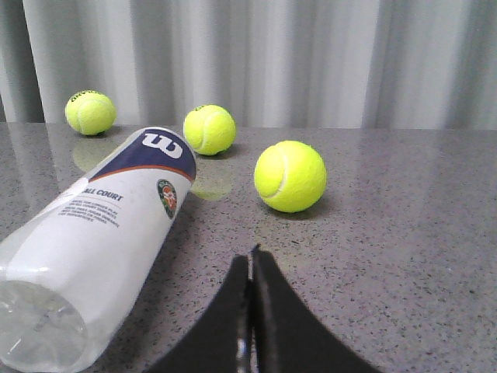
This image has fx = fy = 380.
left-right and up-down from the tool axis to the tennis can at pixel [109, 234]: 7.6 cm to the left and 2.9 cm down
